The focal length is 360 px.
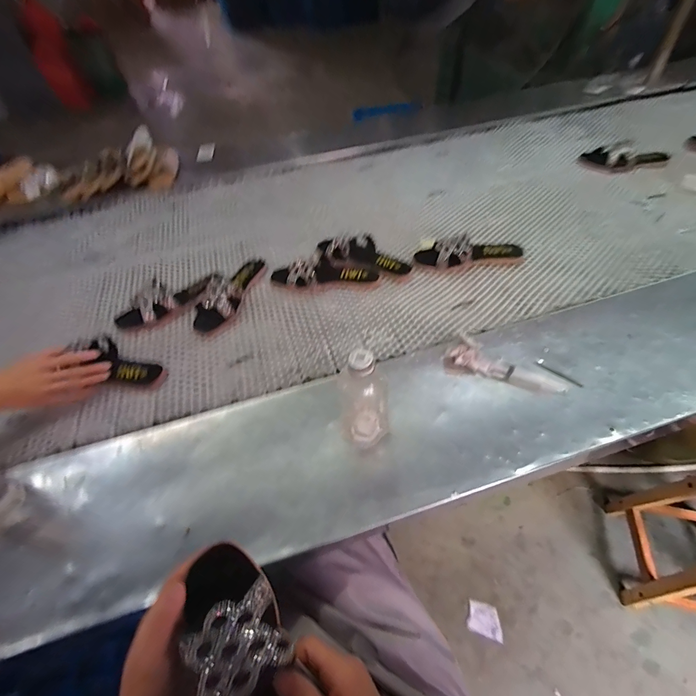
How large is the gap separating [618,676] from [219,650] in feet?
3.684

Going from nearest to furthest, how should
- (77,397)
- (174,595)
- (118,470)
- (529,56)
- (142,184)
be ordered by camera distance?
(174,595) → (118,470) → (77,397) → (142,184) → (529,56)

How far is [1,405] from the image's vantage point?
593 millimetres

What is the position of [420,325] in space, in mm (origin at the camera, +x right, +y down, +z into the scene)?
(144, -43, 709)

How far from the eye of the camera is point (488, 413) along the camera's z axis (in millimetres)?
558

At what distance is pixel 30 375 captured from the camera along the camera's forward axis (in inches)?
23.87

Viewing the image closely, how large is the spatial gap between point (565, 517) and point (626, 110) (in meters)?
1.408

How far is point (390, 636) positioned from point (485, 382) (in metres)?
0.386

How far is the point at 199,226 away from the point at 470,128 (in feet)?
3.163

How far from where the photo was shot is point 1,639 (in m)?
0.418

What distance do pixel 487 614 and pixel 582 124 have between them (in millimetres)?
1568

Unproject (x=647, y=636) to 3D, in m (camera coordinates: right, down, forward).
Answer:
(0.793, 0.765, 0.904)

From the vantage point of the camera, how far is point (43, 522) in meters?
0.504

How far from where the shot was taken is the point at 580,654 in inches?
35.62

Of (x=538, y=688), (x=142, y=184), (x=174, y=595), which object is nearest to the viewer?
(x=174, y=595)

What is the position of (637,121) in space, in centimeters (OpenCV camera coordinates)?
(96.9, -75.5, 120.2)

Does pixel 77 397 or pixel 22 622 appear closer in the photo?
pixel 22 622

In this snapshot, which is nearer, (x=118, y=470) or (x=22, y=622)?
(x=22, y=622)

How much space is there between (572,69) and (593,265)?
1.108 metres

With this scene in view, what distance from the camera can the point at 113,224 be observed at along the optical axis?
105.2 cm

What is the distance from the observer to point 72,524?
506 millimetres

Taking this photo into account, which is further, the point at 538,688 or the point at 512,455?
the point at 538,688

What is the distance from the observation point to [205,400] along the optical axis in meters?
0.639
